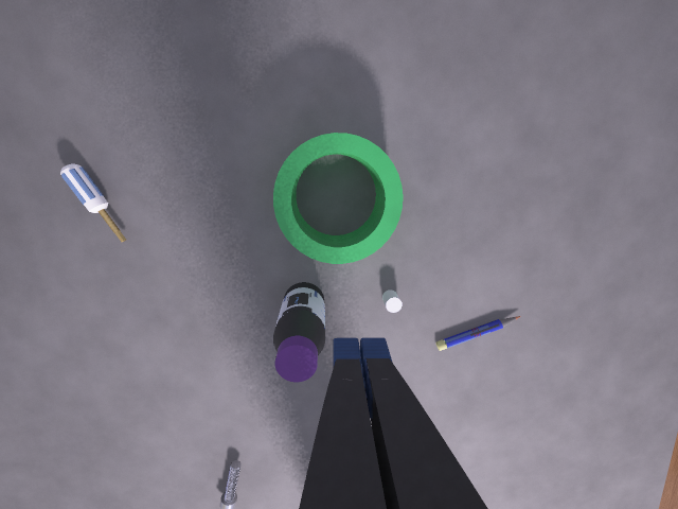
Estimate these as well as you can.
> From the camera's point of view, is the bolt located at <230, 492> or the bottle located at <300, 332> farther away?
bolt
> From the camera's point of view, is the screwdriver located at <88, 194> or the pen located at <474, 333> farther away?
pen
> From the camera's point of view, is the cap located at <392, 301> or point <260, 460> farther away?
point <260, 460>
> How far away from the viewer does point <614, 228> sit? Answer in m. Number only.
0.332
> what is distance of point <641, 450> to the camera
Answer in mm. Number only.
413
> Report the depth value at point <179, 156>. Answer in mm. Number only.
292
